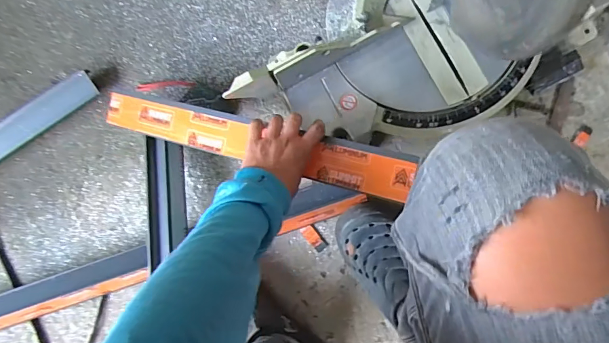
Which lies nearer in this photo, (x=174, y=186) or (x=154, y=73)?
(x=174, y=186)

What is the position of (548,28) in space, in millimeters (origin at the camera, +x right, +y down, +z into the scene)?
(188, -111, 309)

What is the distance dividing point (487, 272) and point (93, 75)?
0.730m

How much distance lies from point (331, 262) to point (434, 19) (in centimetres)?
40.5

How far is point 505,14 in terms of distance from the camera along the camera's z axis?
345 millimetres

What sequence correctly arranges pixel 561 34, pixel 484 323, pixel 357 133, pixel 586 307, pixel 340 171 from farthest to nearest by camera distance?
1. pixel 357 133
2. pixel 340 171
3. pixel 561 34
4. pixel 484 323
5. pixel 586 307

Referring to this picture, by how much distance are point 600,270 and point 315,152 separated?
346 millimetres

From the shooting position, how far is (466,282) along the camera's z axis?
22.4 centimetres

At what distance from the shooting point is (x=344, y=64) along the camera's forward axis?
23.25 inches

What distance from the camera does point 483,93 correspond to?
562mm

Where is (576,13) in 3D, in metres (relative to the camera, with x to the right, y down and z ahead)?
(0.195, -0.114, 0.288)

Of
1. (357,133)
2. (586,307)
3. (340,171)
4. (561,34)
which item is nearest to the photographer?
(586,307)

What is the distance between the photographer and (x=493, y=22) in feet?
1.213

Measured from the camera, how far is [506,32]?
358 millimetres

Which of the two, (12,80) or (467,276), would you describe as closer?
(467,276)

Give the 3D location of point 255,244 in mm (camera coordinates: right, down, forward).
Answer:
(-49, 72, 396)

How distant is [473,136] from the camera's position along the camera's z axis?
242mm

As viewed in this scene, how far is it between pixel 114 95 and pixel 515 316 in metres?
0.625

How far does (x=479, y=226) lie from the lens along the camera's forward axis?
21.7cm

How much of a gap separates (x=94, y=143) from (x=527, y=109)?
0.731 metres

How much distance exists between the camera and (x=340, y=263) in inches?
25.93

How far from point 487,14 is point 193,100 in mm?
450

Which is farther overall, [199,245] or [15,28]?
[15,28]
